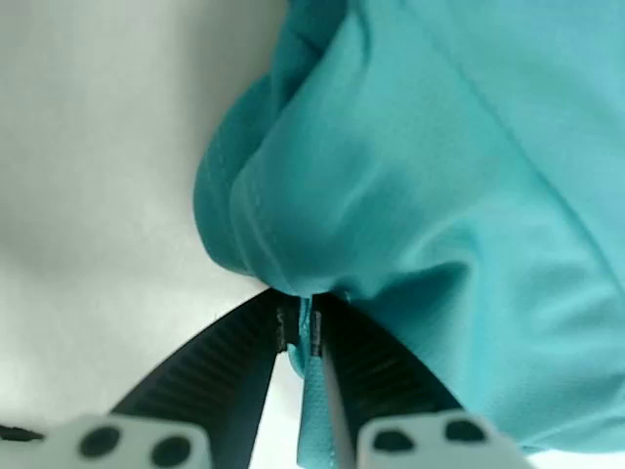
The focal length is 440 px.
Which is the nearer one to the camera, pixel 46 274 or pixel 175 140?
pixel 175 140

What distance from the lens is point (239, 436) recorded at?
0.089 meters

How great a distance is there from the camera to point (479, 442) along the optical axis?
7.3cm

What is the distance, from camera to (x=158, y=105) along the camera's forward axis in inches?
3.72

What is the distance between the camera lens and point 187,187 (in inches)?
4.09

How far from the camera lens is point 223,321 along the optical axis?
110 millimetres

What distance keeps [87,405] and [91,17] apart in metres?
0.124

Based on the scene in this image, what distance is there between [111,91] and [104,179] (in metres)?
0.022

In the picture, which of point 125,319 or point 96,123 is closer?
point 96,123

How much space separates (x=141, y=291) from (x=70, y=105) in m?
0.051

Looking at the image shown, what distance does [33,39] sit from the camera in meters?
0.090

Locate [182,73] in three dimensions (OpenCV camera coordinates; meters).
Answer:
(-0.029, -0.033, 0.091)

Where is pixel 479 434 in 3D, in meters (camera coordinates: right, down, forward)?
(0.026, 0.034, 0.075)

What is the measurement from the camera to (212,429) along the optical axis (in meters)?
0.079

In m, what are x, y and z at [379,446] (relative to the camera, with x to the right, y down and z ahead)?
(0.009, 0.035, 0.073)

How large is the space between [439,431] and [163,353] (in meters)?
0.089

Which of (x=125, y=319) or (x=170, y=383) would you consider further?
(x=125, y=319)

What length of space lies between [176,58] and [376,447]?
0.269ft

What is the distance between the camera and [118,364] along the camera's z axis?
13.8 centimetres

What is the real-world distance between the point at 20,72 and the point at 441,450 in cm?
11.2

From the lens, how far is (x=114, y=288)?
12.2 centimetres
